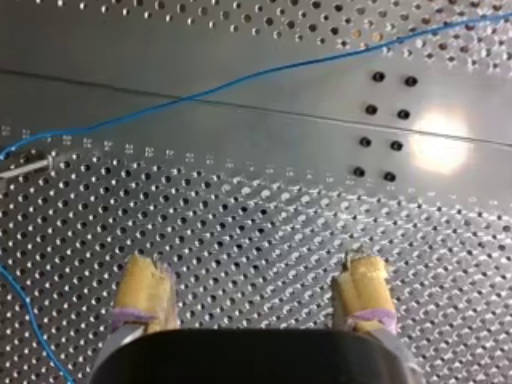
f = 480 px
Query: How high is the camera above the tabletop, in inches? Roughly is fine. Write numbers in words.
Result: Eighteen inches
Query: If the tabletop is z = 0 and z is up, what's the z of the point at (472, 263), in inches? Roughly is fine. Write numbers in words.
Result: Zero inches
